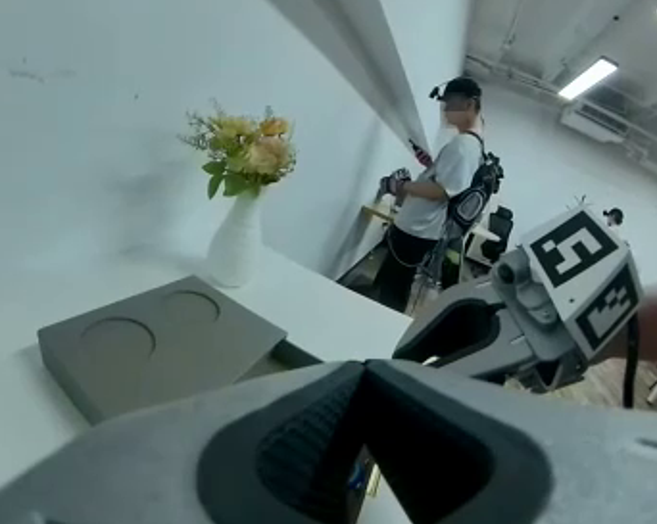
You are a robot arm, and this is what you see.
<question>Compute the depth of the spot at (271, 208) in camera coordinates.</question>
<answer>0.952 meters</answer>
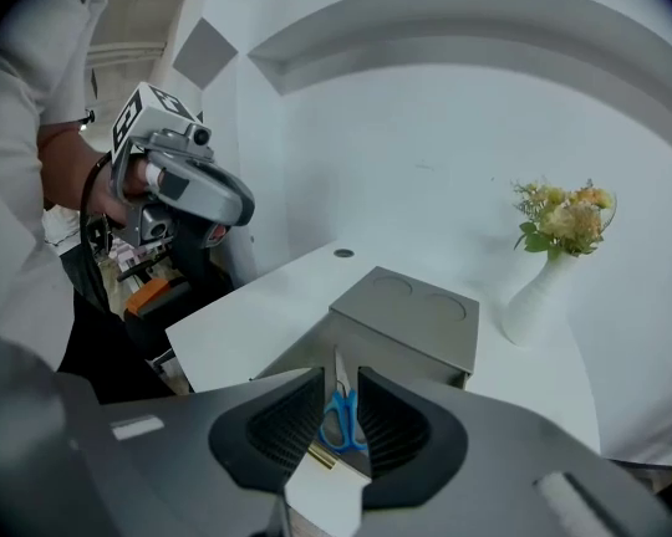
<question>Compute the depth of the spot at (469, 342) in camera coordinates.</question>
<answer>0.237 meters</answer>
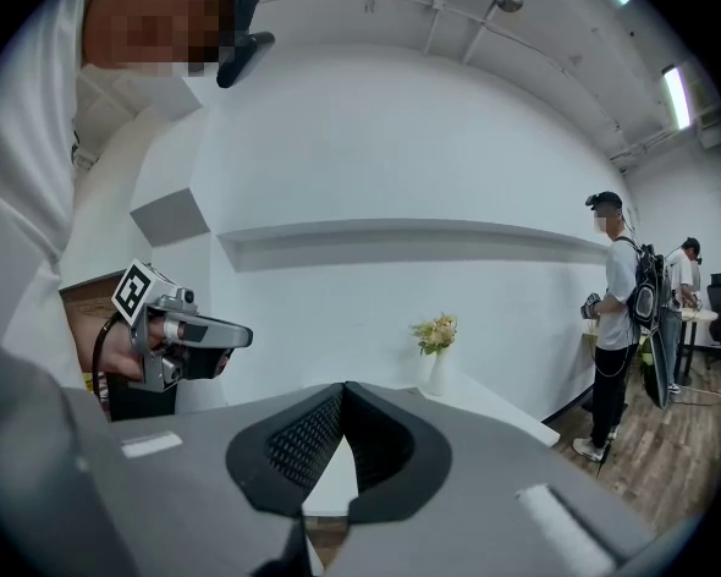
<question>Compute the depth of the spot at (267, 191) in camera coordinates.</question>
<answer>0.670 meters</answer>
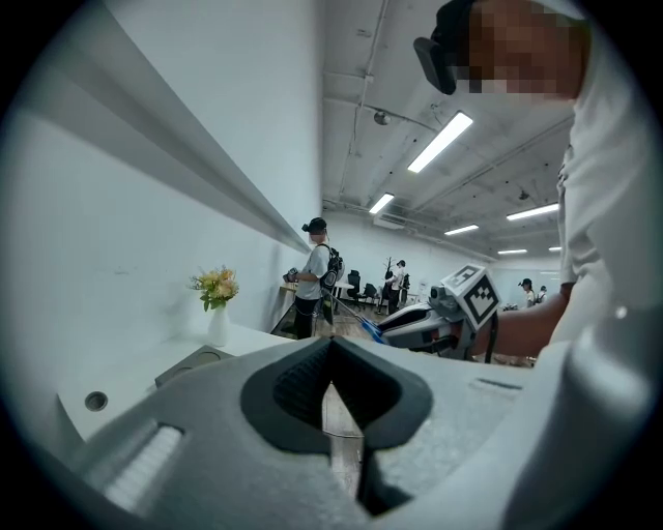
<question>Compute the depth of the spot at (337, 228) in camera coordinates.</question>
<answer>4.907 meters</answer>
